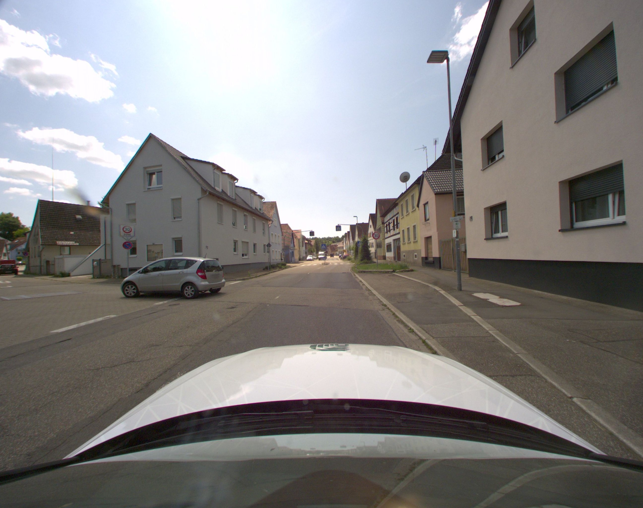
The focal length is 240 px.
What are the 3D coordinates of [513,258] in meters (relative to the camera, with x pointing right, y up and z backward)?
(6.37, -0.21, -8.16)

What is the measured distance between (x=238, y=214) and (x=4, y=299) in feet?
53.8

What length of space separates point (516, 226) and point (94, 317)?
12783 mm

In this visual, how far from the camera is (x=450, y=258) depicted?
48.9 feet

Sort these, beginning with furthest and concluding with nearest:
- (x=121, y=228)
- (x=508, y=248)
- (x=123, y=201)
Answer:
(x=123, y=201) → (x=121, y=228) → (x=508, y=248)

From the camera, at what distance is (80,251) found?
3150 cm

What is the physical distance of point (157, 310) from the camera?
7081 millimetres

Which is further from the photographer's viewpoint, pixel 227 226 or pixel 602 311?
pixel 227 226

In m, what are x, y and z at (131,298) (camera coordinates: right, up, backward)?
(-7.60, -1.75, -9.41)

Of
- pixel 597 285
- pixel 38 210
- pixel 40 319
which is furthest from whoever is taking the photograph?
pixel 38 210

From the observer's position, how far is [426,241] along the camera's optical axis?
62.9 feet

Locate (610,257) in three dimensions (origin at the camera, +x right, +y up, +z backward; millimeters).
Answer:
(5994, -103, -5075)

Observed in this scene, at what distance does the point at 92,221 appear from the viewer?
3438 centimetres

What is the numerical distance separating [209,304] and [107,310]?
2931mm

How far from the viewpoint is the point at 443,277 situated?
37.8 feet

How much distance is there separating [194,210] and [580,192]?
2041 cm

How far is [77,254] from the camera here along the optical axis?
102ft

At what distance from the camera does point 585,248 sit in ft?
18.4

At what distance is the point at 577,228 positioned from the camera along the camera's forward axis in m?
5.76

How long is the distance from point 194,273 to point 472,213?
12.0m

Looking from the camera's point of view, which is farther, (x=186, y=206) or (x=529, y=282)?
(x=186, y=206)

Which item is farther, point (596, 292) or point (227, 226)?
point (227, 226)

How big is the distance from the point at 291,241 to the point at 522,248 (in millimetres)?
44069
